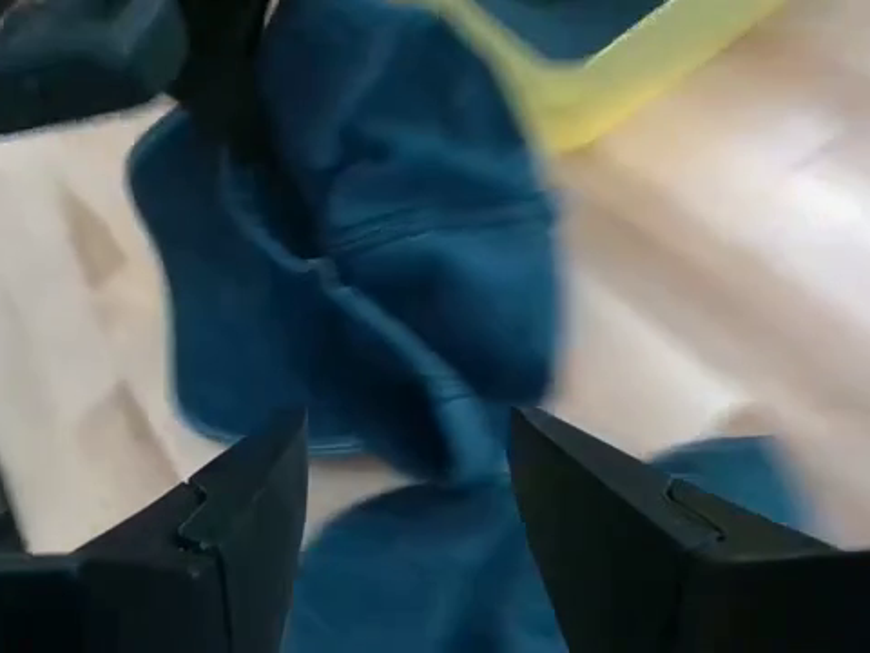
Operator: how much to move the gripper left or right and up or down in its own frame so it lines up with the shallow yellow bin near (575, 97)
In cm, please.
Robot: 8.7 right; 6.0 up
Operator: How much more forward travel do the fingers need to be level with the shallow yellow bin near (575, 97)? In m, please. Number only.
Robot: 0.190
